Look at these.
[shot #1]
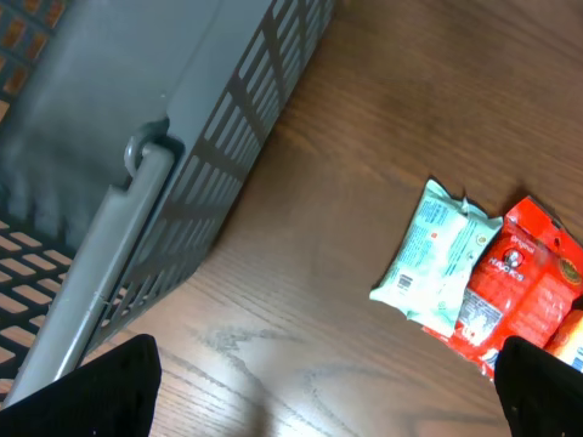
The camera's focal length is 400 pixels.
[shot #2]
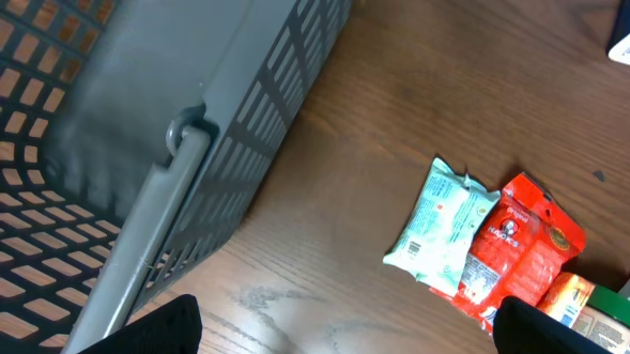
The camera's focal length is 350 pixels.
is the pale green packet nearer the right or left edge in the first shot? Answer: right
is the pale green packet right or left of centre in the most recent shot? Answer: right
